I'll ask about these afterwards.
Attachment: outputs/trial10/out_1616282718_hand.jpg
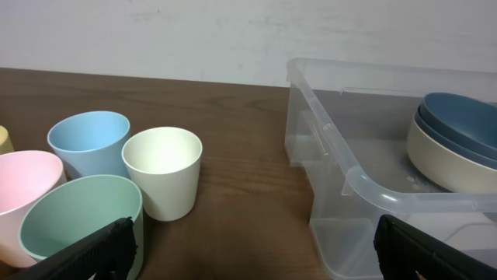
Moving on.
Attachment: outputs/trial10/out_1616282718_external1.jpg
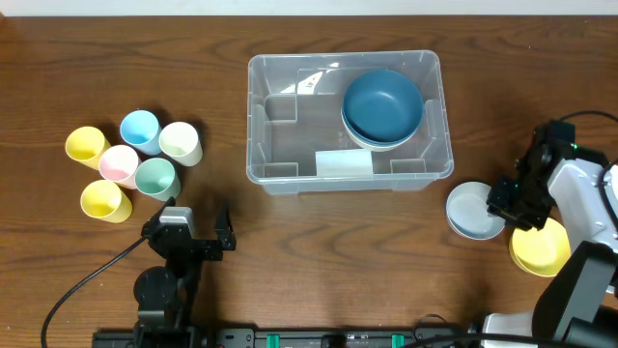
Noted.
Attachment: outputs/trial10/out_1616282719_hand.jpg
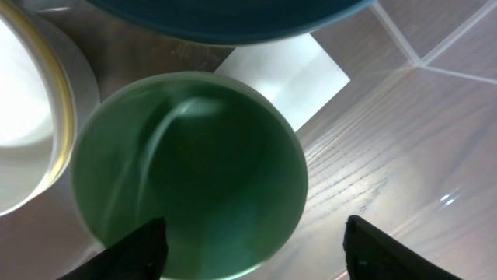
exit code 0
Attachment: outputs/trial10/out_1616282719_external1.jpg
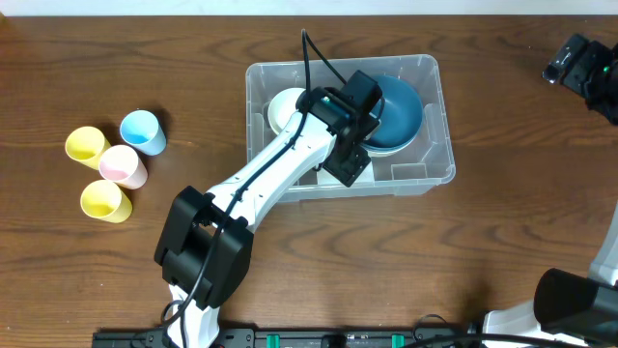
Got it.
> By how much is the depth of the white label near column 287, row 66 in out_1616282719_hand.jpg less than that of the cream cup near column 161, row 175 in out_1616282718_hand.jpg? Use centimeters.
5.3 cm.
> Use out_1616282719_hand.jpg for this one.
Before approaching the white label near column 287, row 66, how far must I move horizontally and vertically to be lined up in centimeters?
Right: 2.7 cm, up: 4.1 cm.
